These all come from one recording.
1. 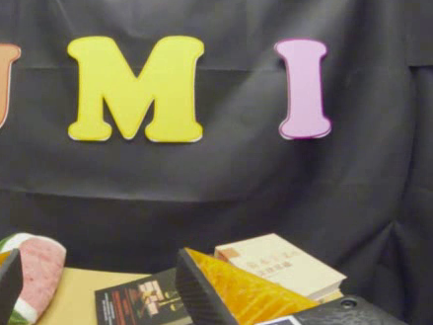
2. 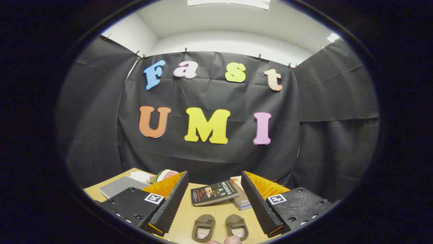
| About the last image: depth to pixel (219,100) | 87.5 centimetres |
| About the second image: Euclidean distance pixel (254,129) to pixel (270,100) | 34.6 centimetres |
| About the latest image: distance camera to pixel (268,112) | 87.5 centimetres |
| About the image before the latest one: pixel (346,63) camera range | 85.9 centimetres |
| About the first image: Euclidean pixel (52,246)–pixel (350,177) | 83.4 centimetres |
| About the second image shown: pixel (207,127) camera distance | 85.5 centimetres |
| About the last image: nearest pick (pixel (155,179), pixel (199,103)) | pixel (155,179) |
